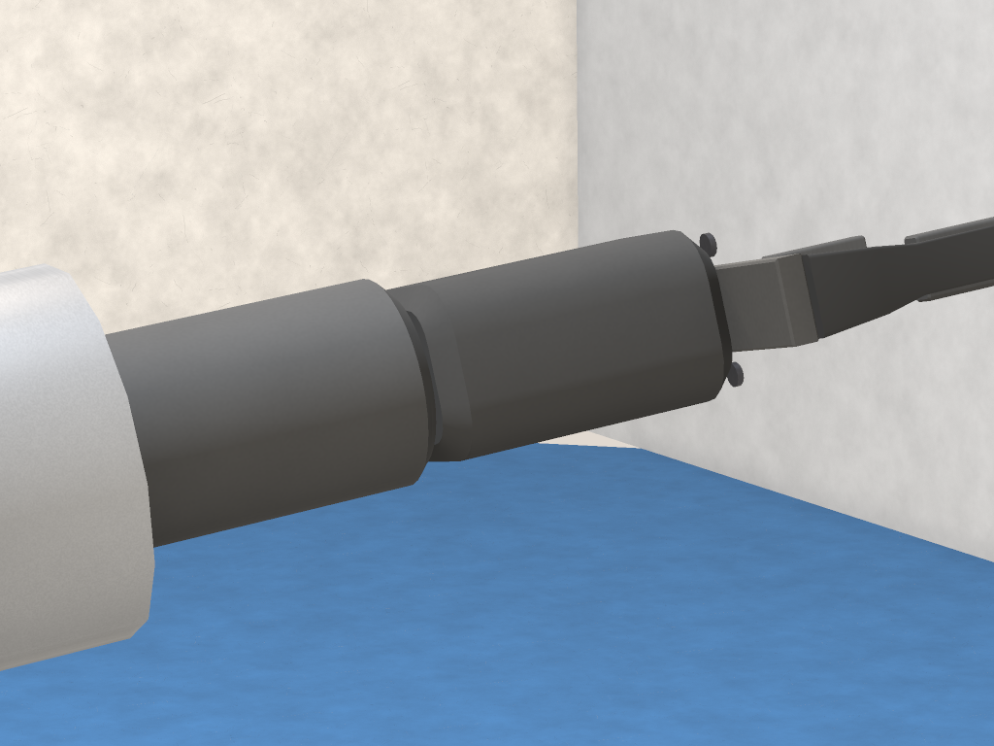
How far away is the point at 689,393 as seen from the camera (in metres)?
0.677

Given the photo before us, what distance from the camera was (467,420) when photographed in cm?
65.6

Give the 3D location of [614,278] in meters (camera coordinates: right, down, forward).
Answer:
(0.023, -0.019, 0.669)

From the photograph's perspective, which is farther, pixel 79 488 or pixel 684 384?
pixel 684 384

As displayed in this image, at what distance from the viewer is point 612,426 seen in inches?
203.07

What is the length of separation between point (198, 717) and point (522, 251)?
155.1cm

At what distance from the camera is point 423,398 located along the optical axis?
2.150ft

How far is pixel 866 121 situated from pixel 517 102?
0.736m

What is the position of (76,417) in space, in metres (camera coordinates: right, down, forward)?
(-0.076, 0.008, 0.614)

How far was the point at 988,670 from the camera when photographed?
388.8cm

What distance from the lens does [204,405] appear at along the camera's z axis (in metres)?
0.639

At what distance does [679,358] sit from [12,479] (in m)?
0.139

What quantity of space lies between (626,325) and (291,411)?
2.76 inches

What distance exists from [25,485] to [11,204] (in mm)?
4146

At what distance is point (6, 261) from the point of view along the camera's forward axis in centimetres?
471.7

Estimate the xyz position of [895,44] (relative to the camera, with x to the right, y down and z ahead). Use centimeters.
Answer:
(51.9, -42.8, 445.0)

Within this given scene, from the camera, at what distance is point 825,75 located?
15.062 ft

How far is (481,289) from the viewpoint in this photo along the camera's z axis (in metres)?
0.661

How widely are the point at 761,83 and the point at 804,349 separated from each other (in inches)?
14.69

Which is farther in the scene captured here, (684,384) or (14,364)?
(684,384)
